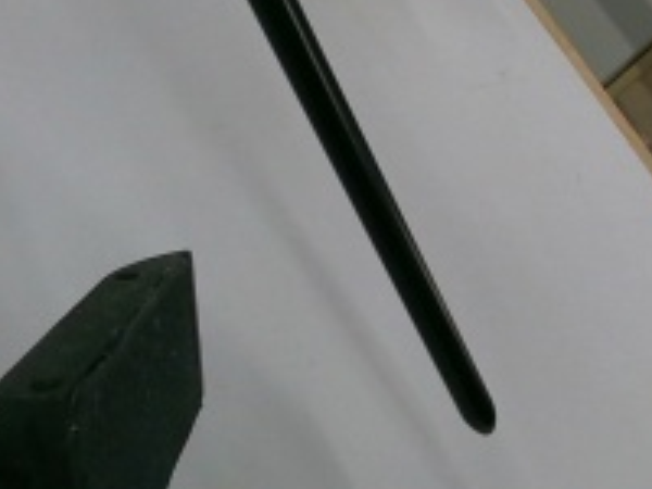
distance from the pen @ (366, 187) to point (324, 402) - 0.071m
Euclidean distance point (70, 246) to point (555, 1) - 1.522m
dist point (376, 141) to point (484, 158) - 0.064m
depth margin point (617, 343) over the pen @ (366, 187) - 0.149m
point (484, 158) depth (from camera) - 0.300m
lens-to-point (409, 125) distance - 0.280m
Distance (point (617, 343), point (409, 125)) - 0.121m
